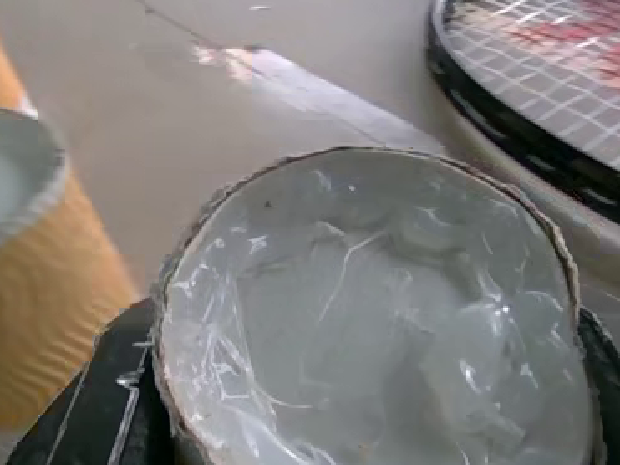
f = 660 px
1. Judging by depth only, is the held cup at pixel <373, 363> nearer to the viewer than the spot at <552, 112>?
yes
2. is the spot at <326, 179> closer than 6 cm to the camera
no
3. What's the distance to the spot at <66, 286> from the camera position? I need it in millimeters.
Somewhere near 169 mm.
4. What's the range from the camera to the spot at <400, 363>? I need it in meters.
0.075 m from the camera.
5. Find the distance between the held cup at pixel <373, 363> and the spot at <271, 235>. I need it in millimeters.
~20 mm
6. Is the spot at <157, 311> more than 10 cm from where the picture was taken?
no
